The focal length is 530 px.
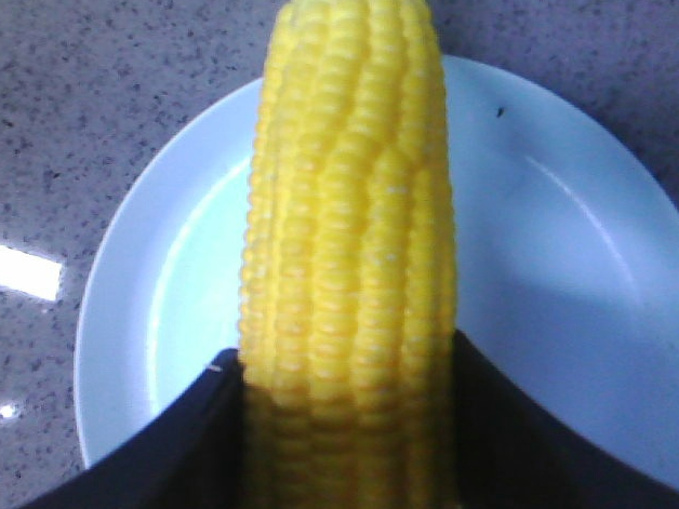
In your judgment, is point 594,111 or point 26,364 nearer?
point 594,111

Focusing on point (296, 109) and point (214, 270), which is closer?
point (296, 109)

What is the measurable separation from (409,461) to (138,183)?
0.125 m

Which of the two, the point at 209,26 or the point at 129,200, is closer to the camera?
the point at 129,200

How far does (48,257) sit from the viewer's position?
0.205m

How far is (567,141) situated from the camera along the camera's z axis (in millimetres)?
152

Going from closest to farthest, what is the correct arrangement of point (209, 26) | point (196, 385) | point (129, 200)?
point (196, 385), point (129, 200), point (209, 26)

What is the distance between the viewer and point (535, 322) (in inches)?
6.16

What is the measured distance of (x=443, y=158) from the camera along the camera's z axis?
0.110 metres

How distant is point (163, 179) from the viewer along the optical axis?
6.87 inches

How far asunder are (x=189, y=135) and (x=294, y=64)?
70 millimetres

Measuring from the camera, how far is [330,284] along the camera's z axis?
0.311ft

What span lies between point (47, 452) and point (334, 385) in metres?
0.160

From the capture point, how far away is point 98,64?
0.674ft

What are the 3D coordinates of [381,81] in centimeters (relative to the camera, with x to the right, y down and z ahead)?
(0.8, -3.4, 10.5)

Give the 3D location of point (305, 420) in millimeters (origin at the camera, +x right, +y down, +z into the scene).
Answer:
(-6, 28, 92)

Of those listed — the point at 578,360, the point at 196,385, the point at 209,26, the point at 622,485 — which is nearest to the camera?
the point at 622,485

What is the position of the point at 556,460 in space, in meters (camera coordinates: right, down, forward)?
(0.028, 0.027, 0.071)

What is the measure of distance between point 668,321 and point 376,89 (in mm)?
105

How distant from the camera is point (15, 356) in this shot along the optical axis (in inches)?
8.12

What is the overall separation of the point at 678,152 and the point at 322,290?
0.387 ft

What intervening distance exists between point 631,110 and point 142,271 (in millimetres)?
161

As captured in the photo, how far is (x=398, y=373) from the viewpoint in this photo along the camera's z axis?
9.5 centimetres
